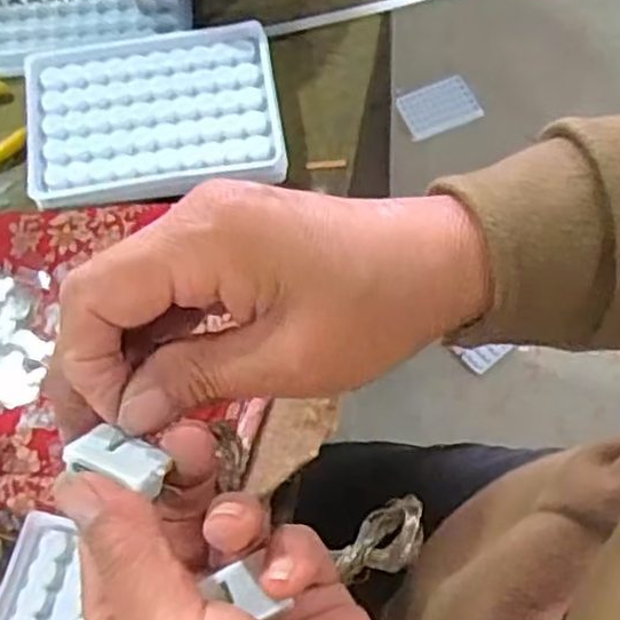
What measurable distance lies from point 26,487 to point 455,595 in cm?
21.2

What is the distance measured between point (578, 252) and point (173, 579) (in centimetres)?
15.6

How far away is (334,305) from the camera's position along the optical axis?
233mm

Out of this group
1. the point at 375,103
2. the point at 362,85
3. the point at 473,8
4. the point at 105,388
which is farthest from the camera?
the point at 473,8

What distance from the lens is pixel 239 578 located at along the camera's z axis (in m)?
0.234

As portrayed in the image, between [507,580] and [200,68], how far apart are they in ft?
1.020

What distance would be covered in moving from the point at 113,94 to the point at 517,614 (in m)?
0.336

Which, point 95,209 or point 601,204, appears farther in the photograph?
point 95,209

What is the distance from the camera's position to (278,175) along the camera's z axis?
427 millimetres

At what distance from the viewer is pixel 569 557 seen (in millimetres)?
366

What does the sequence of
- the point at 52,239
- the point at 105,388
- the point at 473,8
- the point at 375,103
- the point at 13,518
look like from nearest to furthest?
the point at 105,388, the point at 13,518, the point at 52,239, the point at 375,103, the point at 473,8

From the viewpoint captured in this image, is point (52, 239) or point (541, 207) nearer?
point (541, 207)

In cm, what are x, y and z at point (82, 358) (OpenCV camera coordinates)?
(-6.3, 1.4, 23.1)

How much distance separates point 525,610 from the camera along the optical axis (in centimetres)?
36.1

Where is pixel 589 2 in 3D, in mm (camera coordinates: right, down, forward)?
(461, -503, 1345)

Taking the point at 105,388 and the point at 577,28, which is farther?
the point at 577,28

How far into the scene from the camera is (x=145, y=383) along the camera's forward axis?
0.239 m

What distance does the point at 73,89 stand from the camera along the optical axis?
1.475 feet

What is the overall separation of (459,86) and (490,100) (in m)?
0.055

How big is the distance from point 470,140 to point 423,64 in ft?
0.455

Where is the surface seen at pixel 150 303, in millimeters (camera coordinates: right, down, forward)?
(-44, -1, 229)

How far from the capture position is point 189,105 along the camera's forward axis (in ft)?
1.448

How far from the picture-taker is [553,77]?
1.350 meters
